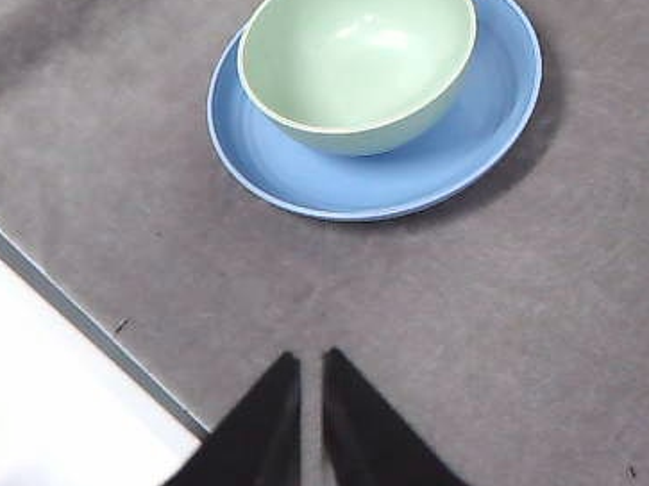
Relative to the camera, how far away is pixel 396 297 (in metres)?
0.424

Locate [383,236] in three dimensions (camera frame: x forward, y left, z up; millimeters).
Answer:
(445, -32, 4)

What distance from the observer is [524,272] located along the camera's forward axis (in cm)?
41.5

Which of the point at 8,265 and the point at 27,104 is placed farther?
the point at 27,104

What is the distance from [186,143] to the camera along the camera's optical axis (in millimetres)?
510

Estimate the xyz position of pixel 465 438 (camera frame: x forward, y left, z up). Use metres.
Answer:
(0.382, -0.065, -0.090)

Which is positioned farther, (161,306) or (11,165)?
(11,165)

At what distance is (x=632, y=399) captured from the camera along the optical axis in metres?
0.376

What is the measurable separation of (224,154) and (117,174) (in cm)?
8.5

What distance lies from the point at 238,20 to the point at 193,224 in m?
0.169

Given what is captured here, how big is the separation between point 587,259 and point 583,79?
4.72 inches

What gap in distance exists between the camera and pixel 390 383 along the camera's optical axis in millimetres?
402

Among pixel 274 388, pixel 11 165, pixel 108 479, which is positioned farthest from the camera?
pixel 11 165

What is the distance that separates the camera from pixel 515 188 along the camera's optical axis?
44.2 cm

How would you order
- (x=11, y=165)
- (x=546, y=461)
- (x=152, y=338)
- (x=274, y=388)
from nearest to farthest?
(x=274, y=388), (x=546, y=461), (x=152, y=338), (x=11, y=165)

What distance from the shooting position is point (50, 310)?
470 millimetres

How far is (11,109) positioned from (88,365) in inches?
8.61

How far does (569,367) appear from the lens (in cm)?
38.8

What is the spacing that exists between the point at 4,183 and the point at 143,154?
96 mm

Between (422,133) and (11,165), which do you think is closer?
(422,133)

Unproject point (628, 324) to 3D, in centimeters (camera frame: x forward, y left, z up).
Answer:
(39.2, -14.5, -3.8)

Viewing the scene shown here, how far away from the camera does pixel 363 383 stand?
111 millimetres

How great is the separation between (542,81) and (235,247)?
0.676ft
